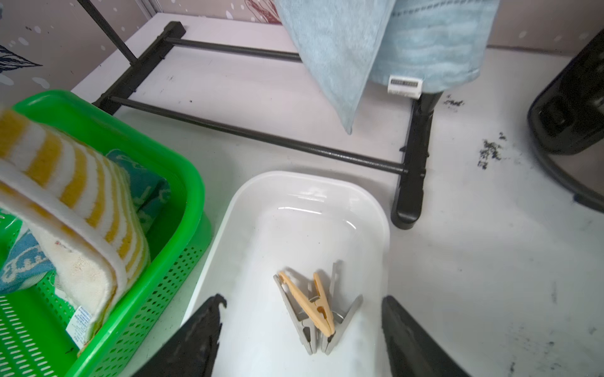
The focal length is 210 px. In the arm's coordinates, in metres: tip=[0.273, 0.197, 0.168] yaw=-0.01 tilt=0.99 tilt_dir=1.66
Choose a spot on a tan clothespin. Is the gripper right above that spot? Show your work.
Tan clothespin: at (317, 309)
Spot straight below the gripper: (320, 312)
Error right in the image ~ -0.003 m
Error up in the image ~ 0.002 m
Image right, in the arm's axes = (cos(yaw), sin(yaw)) = (cos(-0.01), sin(-0.01)) = (1.000, -0.010)
Image up, in the arm's axes = (-sin(yaw), cos(yaw)) = (0.010, 1.000)
Move = error right * image right + error up * image up = -0.003 * (1.000, -0.010) + 0.002 * (0.010, 1.000) = (-0.003, 0.002) m
Goal = tip + move = (0.273, 0.197) + (-0.003, 0.002) = (0.270, 0.199) m
Length of the move = sqrt((-0.003)**2 + 0.002**2) = 0.004 m
Lined up (within 0.02 m)? 0.004 < 0.02, so yes
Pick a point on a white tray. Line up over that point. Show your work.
White tray: at (300, 221)
Spot straight below the gripper: (320, 312)
Error right in the image ~ -0.023 m
Error up in the image ~ 0.095 m
Image right, in the arm's axes = (cos(yaw), sin(yaw)) = (cos(-0.01), sin(-0.01)) = (1.000, -0.010)
Image up, in the arm's axes = (-sin(yaw), cos(yaw)) = (0.010, 1.000)
Move = error right * image right + error up * image up = -0.023 * (1.000, -0.010) + 0.095 * (0.010, 1.000) = (-0.022, 0.095) m
Goal = tip + move = (0.273, 0.197) + (-0.022, 0.095) = (0.251, 0.292) m
Length of the move = sqrt((-0.022)**2 + 0.095**2) = 0.098 m
Lined up already (within 0.02 m)? 0.098 >= 0.02, so no
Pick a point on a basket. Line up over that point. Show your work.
Basket: at (183, 224)
Spot straight below the gripper: (320, 312)
Error right in the image ~ -0.115 m
Error up in the image ~ 0.061 m
Image right, in the arm's axes = (cos(yaw), sin(yaw)) = (cos(-0.01), sin(-0.01)) = (1.000, -0.010)
Image up, in the arm's axes = (-sin(yaw), cos(yaw)) = (0.010, 1.000)
Move = error right * image right + error up * image up = -0.115 * (1.000, -0.010) + 0.061 * (0.010, 1.000) = (-0.114, 0.062) m
Goal = tip + move = (0.273, 0.197) + (-0.114, 0.062) = (0.159, 0.259) m
Length of the move = sqrt((-0.114)**2 + 0.062**2) = 0.130 m
Lined up already (within 0.02 m)? 0.130 >= 0.02, so no
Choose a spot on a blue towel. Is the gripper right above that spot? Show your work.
Blue towel: at (357, 40)
Spot straight below the gripper: (320, 312)
Error right in the image ~ 0.047 m
Error up in the image ~ 0.190 m
Image right, in the arm's axes = (cos(yaw), sin(yaw)) = (cos(-0.01), sin(-0.01)) = (1.000, -0.010)
Image up, in the arm's axes = (-sin(yaw), cos(yaw)) = (0.010, 1.000)
Move = error right * image right + error up * image up = 0.047 * (1.000, -0.010) + 0.190 * (0.010, 1.000) = (0.049, 0.190) m
Goal = tip + move = (0.273, 0.197) + (0.049, 0.190) = (0.322, 0.387) m
Length of the move = sqrt(0.049**2 + 0.190**2) = 0.196 m
Lined up (within 0.02 m)? 0.196 >= 0.02, so no
